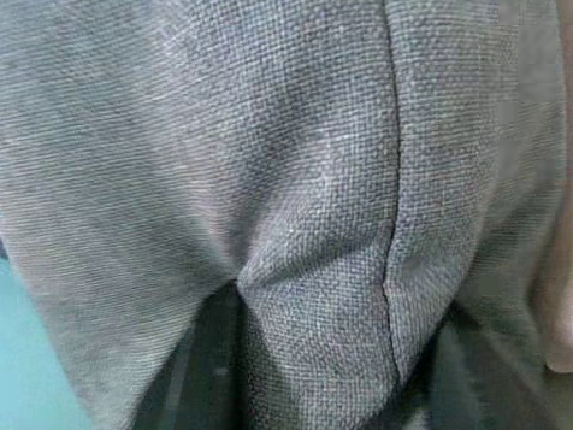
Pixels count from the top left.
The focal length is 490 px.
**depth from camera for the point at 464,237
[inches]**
3 inches

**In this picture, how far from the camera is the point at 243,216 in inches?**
3 inches

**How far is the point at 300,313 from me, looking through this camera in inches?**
3 inches

